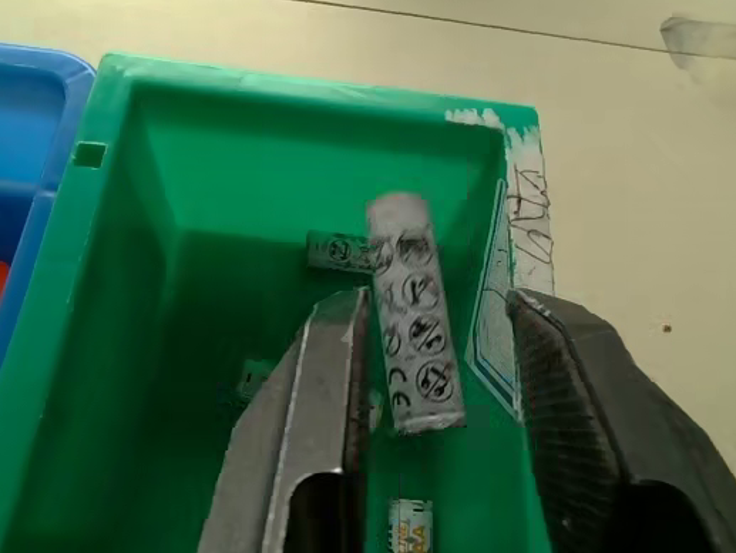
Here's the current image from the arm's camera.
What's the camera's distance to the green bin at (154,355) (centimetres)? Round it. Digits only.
18
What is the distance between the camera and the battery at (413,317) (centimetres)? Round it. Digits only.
14
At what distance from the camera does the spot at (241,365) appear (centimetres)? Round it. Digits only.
19
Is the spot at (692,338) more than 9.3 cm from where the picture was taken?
Yep.
